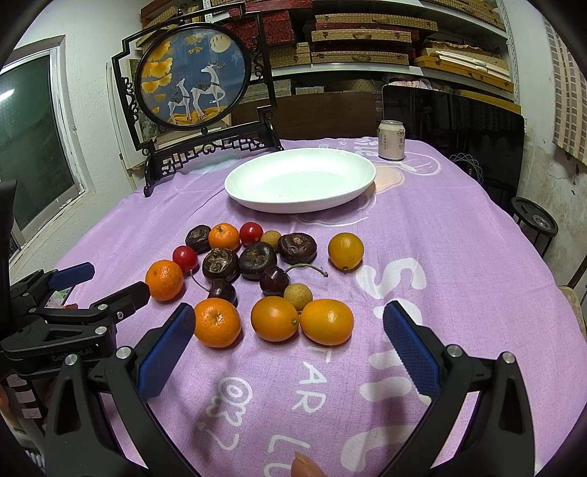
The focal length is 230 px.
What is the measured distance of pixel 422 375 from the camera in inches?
2.47

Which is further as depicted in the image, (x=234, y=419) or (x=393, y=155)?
(x=393, y=155)

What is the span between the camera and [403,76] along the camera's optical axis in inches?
35.05

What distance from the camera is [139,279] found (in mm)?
242

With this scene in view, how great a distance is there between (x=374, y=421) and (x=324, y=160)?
0.444 meters

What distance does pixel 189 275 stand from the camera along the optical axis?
0.792 ft

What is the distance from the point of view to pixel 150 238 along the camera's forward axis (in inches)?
12.43

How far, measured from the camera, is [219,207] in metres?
0.366

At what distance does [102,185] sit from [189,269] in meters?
1.342

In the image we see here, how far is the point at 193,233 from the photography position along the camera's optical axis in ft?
0.901

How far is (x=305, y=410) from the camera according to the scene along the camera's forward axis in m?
0.120

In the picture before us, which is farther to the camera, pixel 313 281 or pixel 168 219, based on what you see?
pixel 168 219

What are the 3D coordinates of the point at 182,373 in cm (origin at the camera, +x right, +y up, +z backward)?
(-8.8, -10.9, -14.5)

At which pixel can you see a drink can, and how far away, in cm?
(392, 140), 43.6 cm

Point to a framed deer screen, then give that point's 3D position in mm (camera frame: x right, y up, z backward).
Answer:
(194, 79), at (-241, 405, -426)

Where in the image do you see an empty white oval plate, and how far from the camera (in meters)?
[300,180], 0.400 meters

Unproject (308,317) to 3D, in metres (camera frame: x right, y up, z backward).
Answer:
(0.013, -0.056, -0.156)

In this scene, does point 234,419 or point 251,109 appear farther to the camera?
point 251,109

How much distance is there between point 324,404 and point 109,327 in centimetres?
13.9

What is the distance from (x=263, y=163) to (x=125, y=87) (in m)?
0.451
